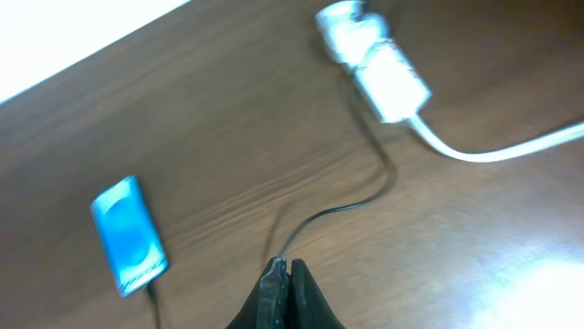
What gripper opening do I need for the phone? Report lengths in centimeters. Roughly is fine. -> roughly 8 cm
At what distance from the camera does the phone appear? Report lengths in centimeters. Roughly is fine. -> roughly 42 cm
